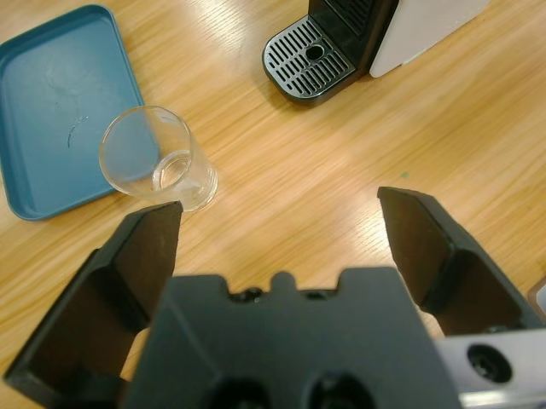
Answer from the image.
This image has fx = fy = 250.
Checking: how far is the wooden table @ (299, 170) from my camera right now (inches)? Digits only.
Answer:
11
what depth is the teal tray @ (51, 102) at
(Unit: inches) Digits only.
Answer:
11
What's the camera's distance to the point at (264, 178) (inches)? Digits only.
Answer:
11
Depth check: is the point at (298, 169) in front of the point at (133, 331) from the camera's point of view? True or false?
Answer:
False
